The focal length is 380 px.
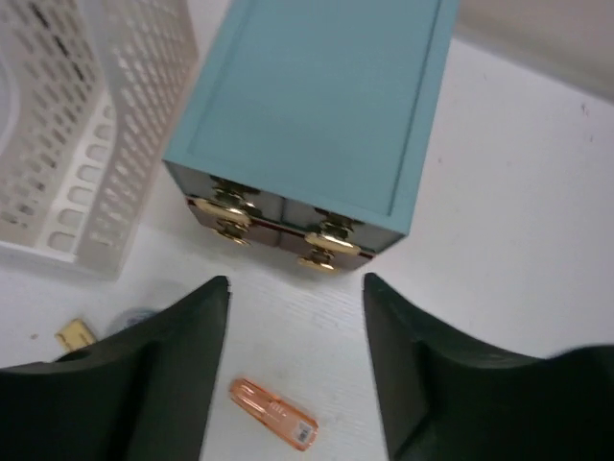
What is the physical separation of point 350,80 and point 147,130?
193 mm

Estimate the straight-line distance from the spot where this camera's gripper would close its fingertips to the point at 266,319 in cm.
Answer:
22.1

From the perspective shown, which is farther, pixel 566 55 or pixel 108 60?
pixel 566 55

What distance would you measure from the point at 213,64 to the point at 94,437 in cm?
24.2

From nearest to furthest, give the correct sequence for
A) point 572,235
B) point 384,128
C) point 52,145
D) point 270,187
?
point 270,187
point 384,128
point 52,145
point 572,235

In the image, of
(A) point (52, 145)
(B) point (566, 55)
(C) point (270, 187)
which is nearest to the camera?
(C) point (270, 187)

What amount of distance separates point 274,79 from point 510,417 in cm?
25.0

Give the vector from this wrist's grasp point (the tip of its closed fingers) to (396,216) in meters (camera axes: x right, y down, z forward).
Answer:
(0.061, -0.030, 0.092)

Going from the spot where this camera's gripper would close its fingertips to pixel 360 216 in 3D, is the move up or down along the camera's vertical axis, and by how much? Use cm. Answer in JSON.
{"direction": "up", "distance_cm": 3.0}

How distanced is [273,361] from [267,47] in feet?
0.86

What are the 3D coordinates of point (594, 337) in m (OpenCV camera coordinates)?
(0.297, 0.109, 0.390)

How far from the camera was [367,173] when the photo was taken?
0.815ft

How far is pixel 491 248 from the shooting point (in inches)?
15.85

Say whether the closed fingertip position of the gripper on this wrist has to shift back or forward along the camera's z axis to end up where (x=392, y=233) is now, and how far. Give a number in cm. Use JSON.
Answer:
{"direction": "forward", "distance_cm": 9.5}

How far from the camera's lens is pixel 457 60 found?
1.508ft

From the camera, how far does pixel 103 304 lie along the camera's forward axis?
0.35 meters

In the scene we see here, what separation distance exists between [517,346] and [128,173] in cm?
40.6

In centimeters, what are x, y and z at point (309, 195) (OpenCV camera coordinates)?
(0.0, -2.4, 23.8)

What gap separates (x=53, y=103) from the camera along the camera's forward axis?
0.32 metres

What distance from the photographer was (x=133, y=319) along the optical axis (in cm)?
31.7

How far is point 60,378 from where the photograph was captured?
5.1 cm

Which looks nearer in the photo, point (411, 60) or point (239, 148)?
point (239, 148)

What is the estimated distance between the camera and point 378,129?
0.844 ft

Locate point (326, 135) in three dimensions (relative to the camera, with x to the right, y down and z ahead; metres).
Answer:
(0.012, -0.065, 0.252)

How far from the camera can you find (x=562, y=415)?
0.128ft

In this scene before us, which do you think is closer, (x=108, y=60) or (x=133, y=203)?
(x=108, y=60)
